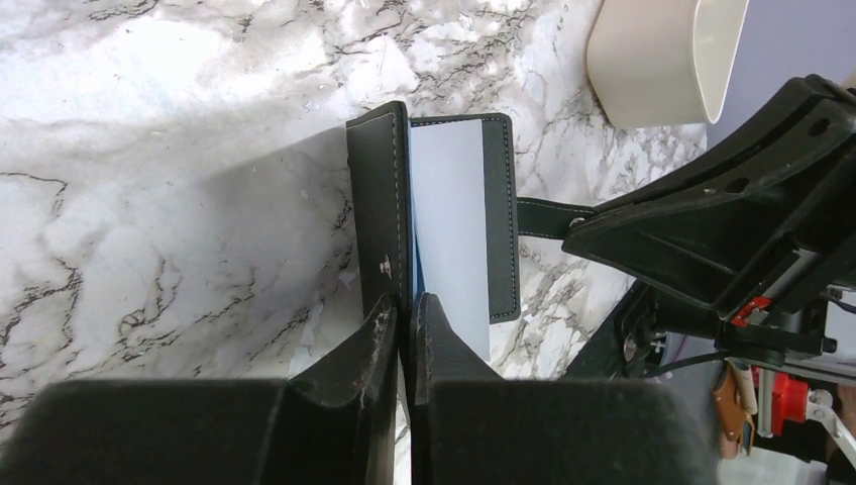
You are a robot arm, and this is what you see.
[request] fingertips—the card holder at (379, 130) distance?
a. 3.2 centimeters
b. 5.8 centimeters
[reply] b
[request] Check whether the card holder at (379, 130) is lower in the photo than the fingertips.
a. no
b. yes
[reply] a
